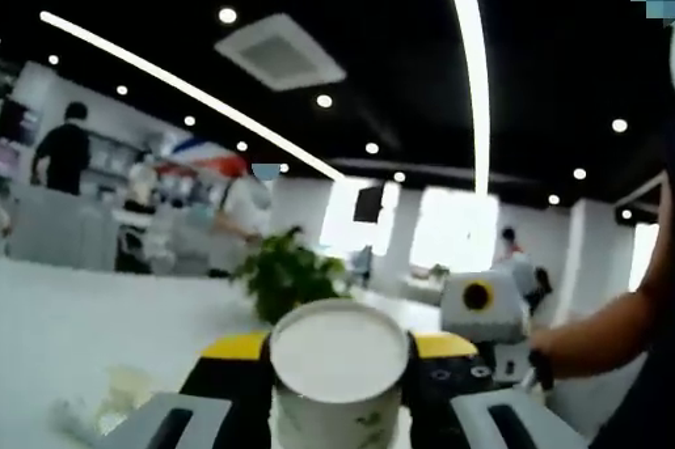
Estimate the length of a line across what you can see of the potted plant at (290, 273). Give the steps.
Physical size ≈ 28.4 cm
Edge pixels: (246, 290), (331, 258)
Apparent size = sqrt((331 - 246)^2 + (290 - 258)^2) = 91 px
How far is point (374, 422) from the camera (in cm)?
7.9
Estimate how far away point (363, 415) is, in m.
0.08
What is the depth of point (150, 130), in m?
4.01
